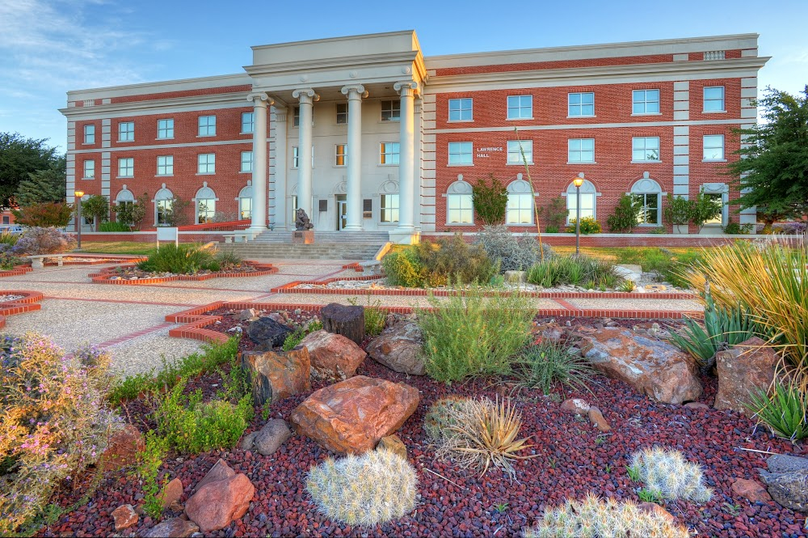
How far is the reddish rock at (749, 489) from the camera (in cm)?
288.1
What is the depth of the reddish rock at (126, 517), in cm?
255.4
